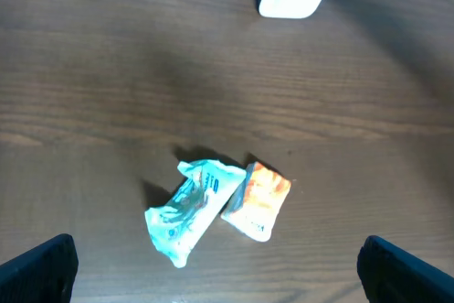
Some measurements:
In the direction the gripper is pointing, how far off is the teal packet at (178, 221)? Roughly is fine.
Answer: 0.16 m from the fingertips.
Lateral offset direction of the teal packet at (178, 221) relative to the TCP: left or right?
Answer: Hmm, left.
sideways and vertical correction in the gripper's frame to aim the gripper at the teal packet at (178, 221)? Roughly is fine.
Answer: To center the teal packet at (178, 221) on the tool axis, the gripper moves 0.04 m to the left and 0.12 m down.
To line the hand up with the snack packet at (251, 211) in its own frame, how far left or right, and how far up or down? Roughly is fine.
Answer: Go 0.04 m to the right and 0.13 m down.
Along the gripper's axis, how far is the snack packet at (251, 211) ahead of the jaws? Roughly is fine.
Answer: 0.18 m from the fingertips.
